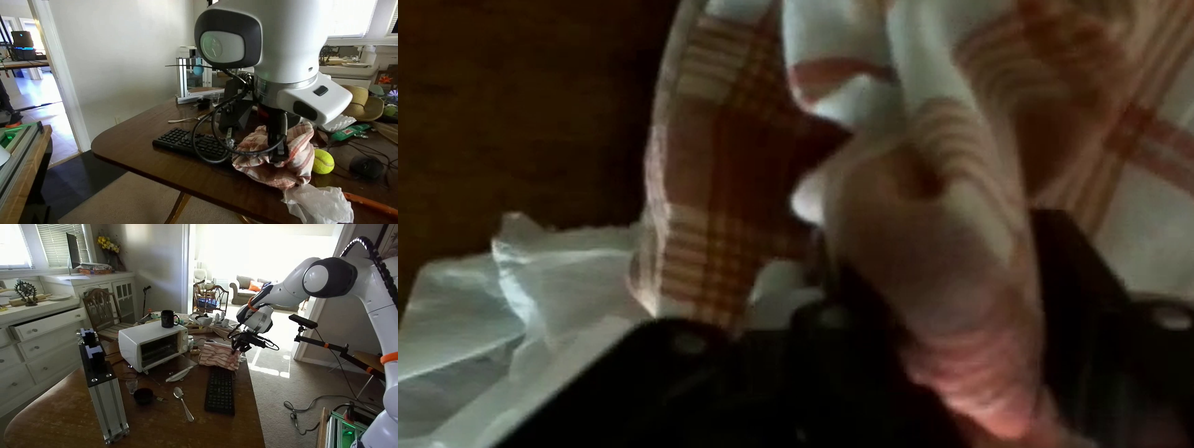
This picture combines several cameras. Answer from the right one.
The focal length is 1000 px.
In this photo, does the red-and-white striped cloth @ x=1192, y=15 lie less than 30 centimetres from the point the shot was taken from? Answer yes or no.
yes
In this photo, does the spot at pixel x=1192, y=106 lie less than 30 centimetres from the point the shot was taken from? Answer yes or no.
yes
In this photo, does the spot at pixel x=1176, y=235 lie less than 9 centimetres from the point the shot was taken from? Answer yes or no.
no
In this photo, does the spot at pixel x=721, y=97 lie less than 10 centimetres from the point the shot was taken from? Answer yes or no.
no
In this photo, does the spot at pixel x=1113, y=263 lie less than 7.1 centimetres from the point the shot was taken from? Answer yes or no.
no
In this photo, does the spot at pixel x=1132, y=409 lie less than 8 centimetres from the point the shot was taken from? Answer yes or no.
no
